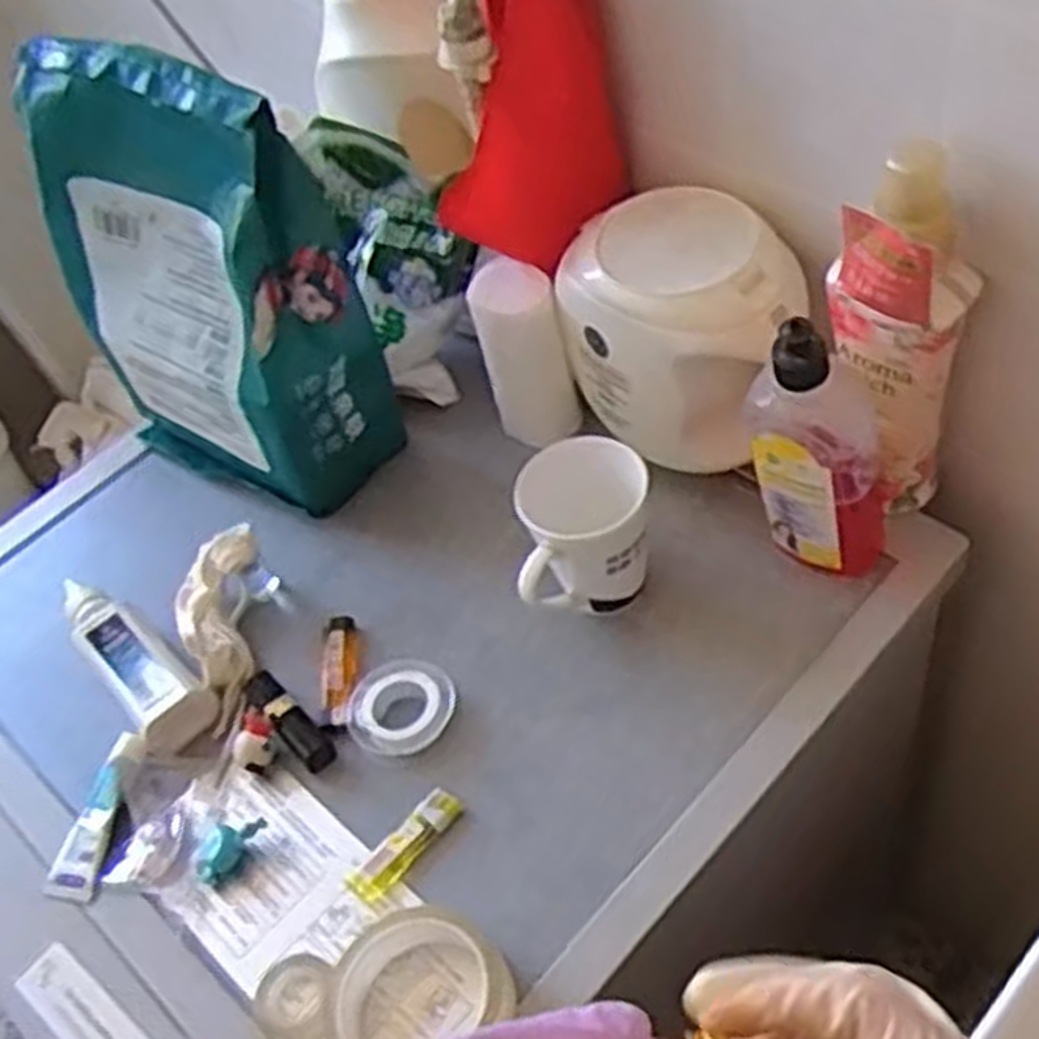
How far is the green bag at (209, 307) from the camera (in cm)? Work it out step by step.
Endpoints: (133, 45), (294, 508)
True size ≈ 34.1 cm
Size in the image = √((294 - 133)² + (508 - 45)²) = 490 px
Focal length ≈ 1120 px
Depth = focal length · true size / size in the image = 1120 · 34.1 / 490 = 77.9 cm
